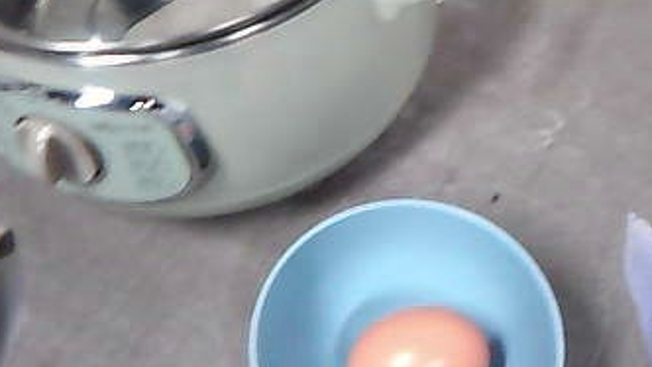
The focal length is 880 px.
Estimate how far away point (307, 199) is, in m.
0.453
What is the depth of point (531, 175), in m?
0.446
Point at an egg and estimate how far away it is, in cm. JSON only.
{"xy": [419, 364], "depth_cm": 35.4}
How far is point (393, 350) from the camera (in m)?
0.359
